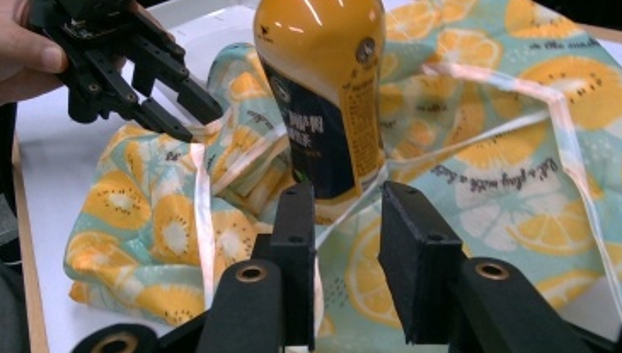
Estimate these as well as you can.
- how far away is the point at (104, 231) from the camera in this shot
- 0.219 meters
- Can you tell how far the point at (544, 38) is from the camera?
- 0.198 meters
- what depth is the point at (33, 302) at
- 0.227 meters
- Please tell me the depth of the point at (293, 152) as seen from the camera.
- 0.198 meters
